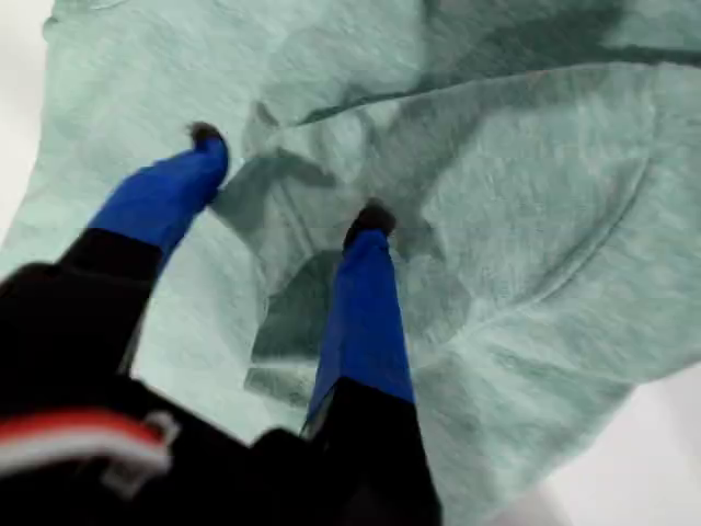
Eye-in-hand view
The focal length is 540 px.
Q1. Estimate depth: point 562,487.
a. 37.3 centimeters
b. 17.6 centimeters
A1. b.

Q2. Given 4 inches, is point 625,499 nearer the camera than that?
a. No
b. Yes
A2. a.

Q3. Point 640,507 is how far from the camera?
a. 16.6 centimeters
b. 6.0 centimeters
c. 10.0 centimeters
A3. a.

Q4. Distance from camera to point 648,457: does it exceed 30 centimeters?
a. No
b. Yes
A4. a.

